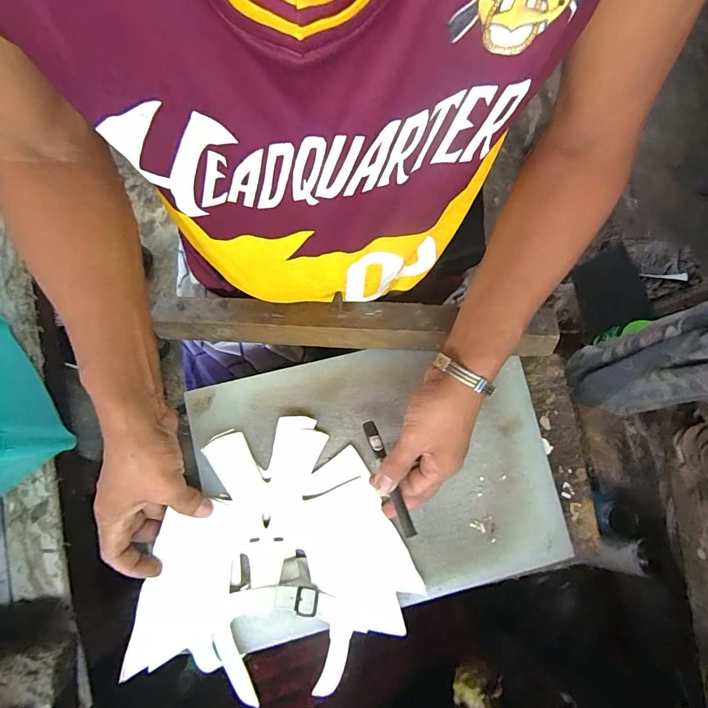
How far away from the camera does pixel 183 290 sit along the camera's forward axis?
20.34 inches

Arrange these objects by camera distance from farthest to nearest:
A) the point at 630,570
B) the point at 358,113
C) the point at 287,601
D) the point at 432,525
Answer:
the point at 630,570
the point at 432,525
the point at 287,601
the point at 358,113

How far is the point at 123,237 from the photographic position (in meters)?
0.36

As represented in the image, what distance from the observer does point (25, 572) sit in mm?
510

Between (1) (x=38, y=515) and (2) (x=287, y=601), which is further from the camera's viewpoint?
(1) (x=38, y=515)

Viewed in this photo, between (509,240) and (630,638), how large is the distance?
772 millimetres

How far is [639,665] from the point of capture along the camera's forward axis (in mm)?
637

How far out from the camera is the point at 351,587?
16.06 inches

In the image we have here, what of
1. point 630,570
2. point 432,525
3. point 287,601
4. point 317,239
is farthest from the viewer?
point 630,570

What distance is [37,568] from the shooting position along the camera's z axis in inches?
20.17

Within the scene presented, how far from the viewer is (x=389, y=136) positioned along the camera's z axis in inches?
9.04

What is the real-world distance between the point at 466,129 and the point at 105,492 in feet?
1.30

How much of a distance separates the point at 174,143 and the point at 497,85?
19.1 cm

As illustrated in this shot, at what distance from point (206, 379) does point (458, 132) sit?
0.39 m

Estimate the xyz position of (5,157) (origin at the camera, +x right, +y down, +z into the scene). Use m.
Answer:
(-0.259, -0.146, 0.292)

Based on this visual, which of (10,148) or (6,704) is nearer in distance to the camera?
(10,148)

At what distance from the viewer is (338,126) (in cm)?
22.5

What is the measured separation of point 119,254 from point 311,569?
35.8 centimetres

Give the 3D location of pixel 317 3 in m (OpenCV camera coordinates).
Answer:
(-0.015, -0.144, 0.158)

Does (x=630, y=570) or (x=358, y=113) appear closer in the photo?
(x=358, y=113)

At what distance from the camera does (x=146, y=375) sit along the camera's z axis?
36.6 centimetres

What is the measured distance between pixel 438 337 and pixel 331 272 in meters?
0.13

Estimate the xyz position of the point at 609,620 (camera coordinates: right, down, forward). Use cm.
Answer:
(46.7, 48.4, 70.0)
